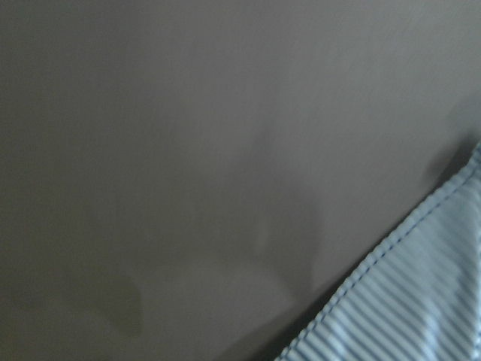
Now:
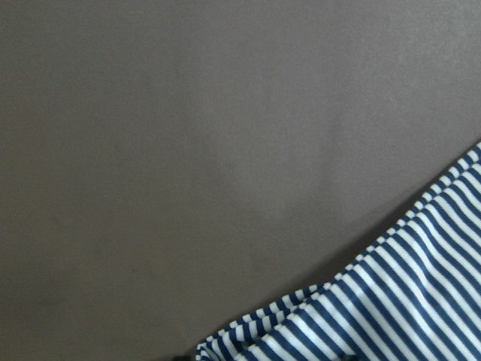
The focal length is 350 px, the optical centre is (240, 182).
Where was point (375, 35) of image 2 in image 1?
[300, 141]
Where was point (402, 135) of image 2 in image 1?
[328, 226]
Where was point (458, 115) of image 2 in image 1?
[376, 204]
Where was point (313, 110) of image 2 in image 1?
[249, 210]
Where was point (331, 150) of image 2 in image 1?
[266, 244]
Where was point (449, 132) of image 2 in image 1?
[368, 220]
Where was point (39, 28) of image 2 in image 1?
out of view
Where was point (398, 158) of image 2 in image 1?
[326, 246]
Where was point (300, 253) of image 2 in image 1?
[243, 337]
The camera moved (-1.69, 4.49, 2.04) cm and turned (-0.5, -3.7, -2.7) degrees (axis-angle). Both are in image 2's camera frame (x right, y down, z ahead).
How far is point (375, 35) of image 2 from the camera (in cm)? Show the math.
Match in image 1: (300, 141)
Lens distortion: small
Corrected for the turn = (300, 141) rotated by (0.5, 3.7, 2.7) degrees = (326, 141)
Parallax in y = 141 - 35 = 106 px
Pixels from centre = 141 - 182 = -41 px
Depth = (focal length · move down - pixels from centre · move ahead) / parallax = (350 · 4.49 - (-41) · 2.04) / 106 = (1571.5 - (-83.64)) / 106 = 1655.14 / 106 = 15.6 cm
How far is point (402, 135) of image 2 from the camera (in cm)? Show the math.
Match in image 1: (328, 226)
Lens distortion: small
Corrected for the turn = (328, 226) rotated by (0.5, 3.7, 2.7) degrees = (350, 228)
Parallax in y = 228 - 135 = 93 px
Pixels from centre = 228 - 182 = 46 px
Depth = (focal length · move down - pixels from centre · move ahead) / parallax = (350 · 4.49 - 46 · 2.04) / 93 = (1571.5 - 93.84) / 93 = 1477.66 / 93 = 15.9 cm
